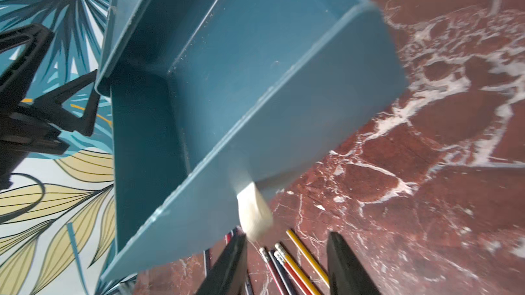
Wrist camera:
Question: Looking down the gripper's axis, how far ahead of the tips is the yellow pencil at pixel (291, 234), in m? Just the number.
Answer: 0.135

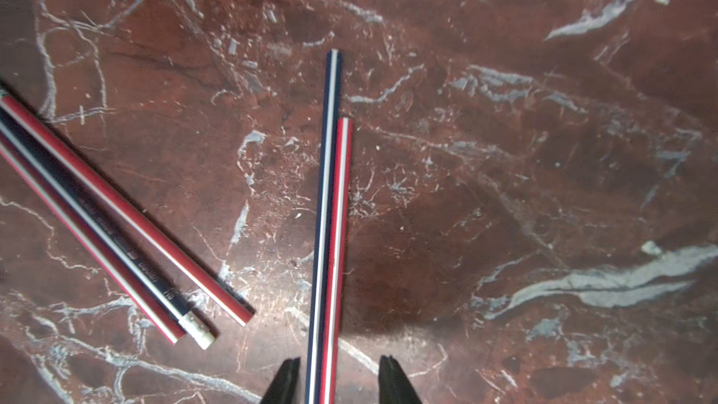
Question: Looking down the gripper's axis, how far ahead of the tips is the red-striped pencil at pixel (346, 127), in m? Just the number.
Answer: 0.071

